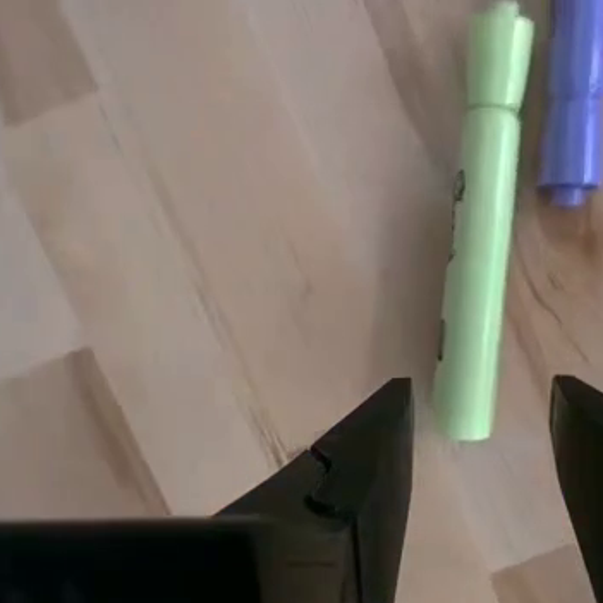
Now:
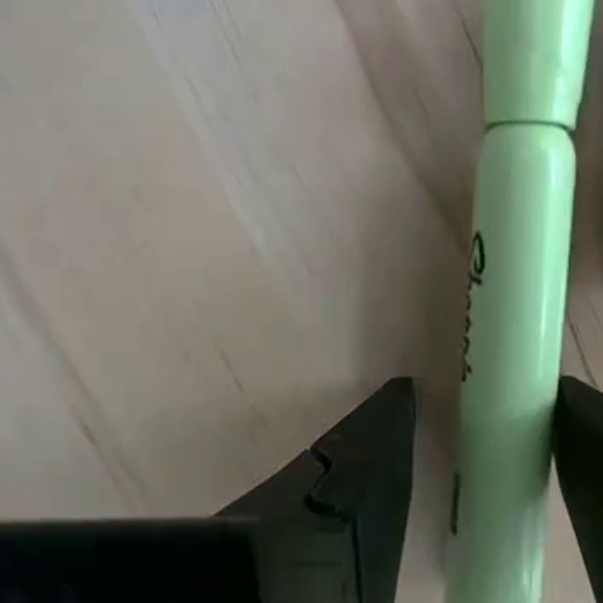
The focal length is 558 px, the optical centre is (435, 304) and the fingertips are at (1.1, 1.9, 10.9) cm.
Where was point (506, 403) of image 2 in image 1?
[473, 281]
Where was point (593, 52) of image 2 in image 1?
[534, 67]
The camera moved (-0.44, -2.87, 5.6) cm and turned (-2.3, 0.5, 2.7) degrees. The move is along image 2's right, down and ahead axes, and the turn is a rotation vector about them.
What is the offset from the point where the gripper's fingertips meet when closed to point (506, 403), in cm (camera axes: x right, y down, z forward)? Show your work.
Match in image 1: (473, 281)
Lens distortion: small
Corrected for the turn = (473, 281) rotated by (2.3, -0.5, -2.7) degrees = (467, 257)
Disparity in y = 257 − 403 = -146 px
Pixels from centre = 257 − 304 = -47 px
Depth = (focal length × move down − pixels from centre × move ahead) ÷ disparity = (558 × (-2.87) − (-47) × 5.6) ÷ (-146) = (-1601.46 − (-263.2)) ÷ (-146) = -1338.26 ÷ (-146) = 9.2 cm
Right of the camera = (x − centre x) × depth ÷ focal length = (506 − 435) × 9.2 ÷ 558 = 1.2 cm
Down from the camera = (y − centre y) × depth ÷ focal length = (403 − 304) × 9.2 ÷ 558 = 1.6 cm
Offset = (right, down, depth) − fingertips = (1.2, 1.6, 9.2) − (1.1, 1.9, 10.9) = (0.1, -0.3, -1.7) cm
Between the fingers? yes
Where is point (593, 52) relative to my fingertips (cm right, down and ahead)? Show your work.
Match in image 1: (534, 67)
Lens distortion: small
Corrected for the turn = (534, 67) rotated by (2.3, -0.5, -2.7) degrees = (519, 36)
Disparity in x = 519 − 593 = -74 px
Pixels from centre = 519 − 435 = 84 px
Depth = (focal length × move right − pixels from centre × move ahead) ÷ disparity = (558 × (-0.44) − 84 × 5.6) ÷ (-74) = (-245.52 − 470.4) ÷ (-74) = -715.92 ÷ (-74) = 9.7 cm
Right of the camera = (x − centre x) × depth ÷ focal length = (593 − 435) × 9.7 ÷ 558 = 2.7 cm
Down from the camera = (y − centre y) × depth ÷ focal length = (52 − 304) × 9.7 ÷ 558 = -4.4 cm
Offset = (right, down, depth) − fingertips = (2.7, -4.4, 9.7) − (1.1, 1.9, 10.9) = (1.6, -6.3, -1.2) cm
Between the fingers? no
